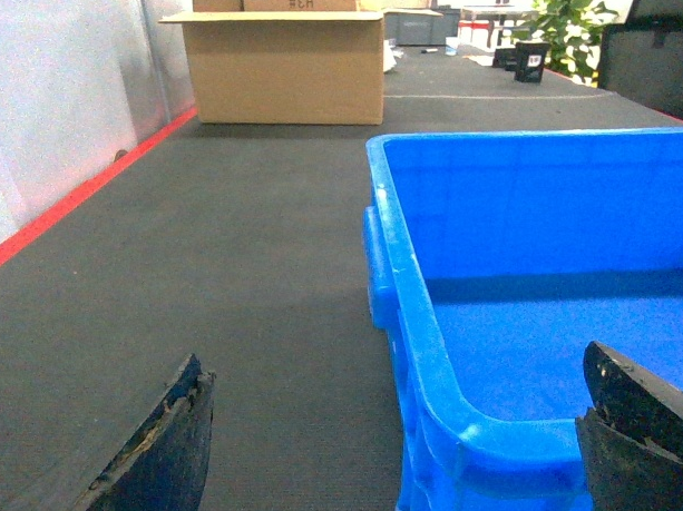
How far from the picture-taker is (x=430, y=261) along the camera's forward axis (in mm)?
471

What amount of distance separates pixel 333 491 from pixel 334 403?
0.07m

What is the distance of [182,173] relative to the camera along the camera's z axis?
0.85 metres

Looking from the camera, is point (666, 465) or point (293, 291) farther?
point (293, 291)

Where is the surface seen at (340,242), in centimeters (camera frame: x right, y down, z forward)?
(-0.1, -1.8, 60.5)

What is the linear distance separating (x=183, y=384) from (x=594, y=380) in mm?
87

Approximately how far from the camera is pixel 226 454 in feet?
1.09

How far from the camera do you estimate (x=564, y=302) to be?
17.75 inches

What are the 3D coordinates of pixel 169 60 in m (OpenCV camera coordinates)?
(-0.426, -0.486, 1.136)

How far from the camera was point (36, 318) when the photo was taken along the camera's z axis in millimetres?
480

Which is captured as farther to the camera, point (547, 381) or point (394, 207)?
point (547, 381)

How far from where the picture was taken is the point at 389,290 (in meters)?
0.24

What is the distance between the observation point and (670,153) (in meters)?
0.42

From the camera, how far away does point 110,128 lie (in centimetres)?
90.2

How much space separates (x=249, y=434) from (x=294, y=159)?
63.6 cm

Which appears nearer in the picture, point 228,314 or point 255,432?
point 255,432

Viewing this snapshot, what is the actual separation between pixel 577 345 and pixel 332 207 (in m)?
0.41

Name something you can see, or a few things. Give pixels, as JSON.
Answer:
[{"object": "cardboard box", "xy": [286, 65]}]
